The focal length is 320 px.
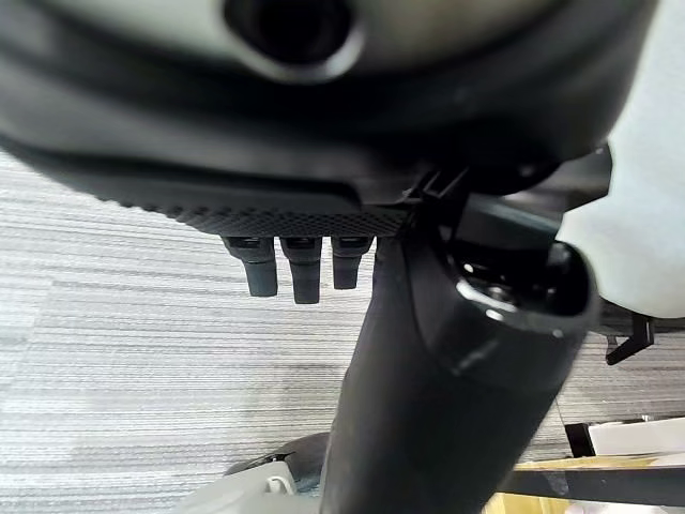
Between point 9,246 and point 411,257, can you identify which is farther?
point 9,246

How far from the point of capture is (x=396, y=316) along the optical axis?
0.063 metres

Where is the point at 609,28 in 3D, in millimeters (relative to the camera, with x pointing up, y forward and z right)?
(32, 42, 33)

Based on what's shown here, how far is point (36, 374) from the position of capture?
20.82 inches

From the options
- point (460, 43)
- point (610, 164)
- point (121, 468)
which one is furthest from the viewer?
point (121, 468)

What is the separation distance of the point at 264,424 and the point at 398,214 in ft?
1.896

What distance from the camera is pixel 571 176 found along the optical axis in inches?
2.40

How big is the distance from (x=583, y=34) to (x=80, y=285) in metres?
0.774

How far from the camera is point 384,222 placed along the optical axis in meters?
0.072

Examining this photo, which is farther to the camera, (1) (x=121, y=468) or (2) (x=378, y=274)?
(1) (x=121, y=468)

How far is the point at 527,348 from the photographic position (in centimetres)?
5.1

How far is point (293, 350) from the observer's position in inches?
24.19

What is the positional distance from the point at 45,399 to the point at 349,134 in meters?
0.725

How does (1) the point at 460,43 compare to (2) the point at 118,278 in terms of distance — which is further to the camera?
(2) the point at 118,278

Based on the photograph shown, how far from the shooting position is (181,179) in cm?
5.4

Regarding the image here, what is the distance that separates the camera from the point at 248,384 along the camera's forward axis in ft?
1.884

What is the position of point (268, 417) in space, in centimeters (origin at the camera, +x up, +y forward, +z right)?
(-25.2, 55.5, -15.4)

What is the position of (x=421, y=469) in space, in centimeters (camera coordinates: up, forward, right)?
(-4.2, 6.9, 1.3)

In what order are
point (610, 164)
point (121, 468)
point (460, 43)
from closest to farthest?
point (460, 43)
point (610, 164)
point (121, 468)

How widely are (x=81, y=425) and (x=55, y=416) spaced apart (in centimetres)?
4.6

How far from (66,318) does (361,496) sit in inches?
27.83

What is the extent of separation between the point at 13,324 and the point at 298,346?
48.5 centimetres

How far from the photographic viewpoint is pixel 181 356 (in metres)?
0.576
